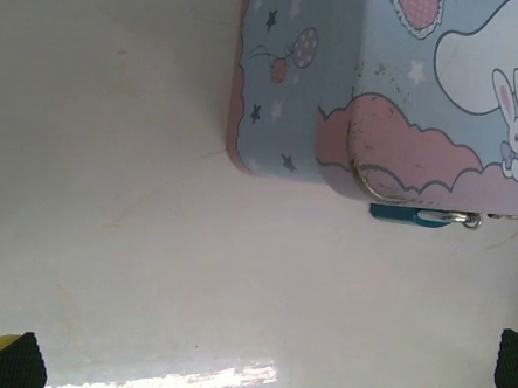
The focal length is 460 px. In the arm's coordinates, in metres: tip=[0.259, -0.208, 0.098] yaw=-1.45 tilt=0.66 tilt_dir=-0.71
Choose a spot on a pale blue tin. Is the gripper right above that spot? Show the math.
Pale blue tin: at (446, 47)
Spot straight below the gripper: (157, 276)
Error right in the image ≈ 0.053 m
Error up in the image ≈ 0.068 m
Image right, in the arm's axes = (cos(yaw), sin(yaw)) = (cos(-1.45), sin(-1.45)) = (0.121, -0.993)
Image up, in the arm's axes = (-sin(yaw), cos(yaw)) = (0.993, 0.121)
Move = error right × image right + error up × image up = 0.053 × (0.121, -0.993) + 0.068 × (0.993, 0.121) = (0.074, -0.044) m
Goal = tip + move = (0.259, -0.208) + (0.074, -0.044) = (0.333, -0.252) m
Distance to move = √(0.074² + (-0.044)²) = 0.086 m
Lined up (within 0.02 m)? 0.086 ≥ 0.02, so no
